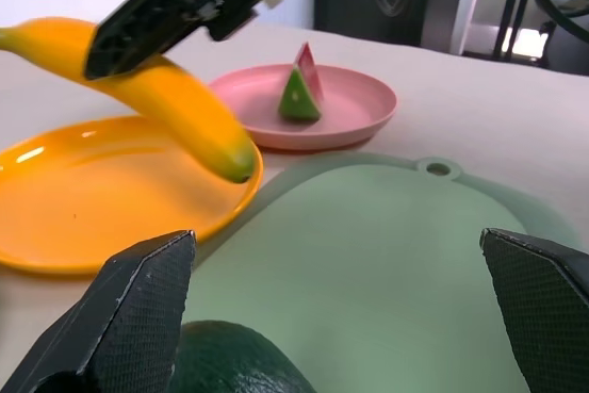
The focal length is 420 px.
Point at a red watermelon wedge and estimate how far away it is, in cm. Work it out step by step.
Pixel: (299, 89)
Endpoints: (298, 121), (302, 45)
Span in the image = √((302 - 298)² + (121 - 45)²) = 76 px
Real span ≈ 7.4 cm
Depth = focal length × real span / span in the image = 420 × 7.4 / 76 = 40.9 cm
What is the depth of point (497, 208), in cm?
29.5
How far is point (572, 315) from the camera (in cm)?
6.9
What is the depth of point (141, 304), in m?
0.071
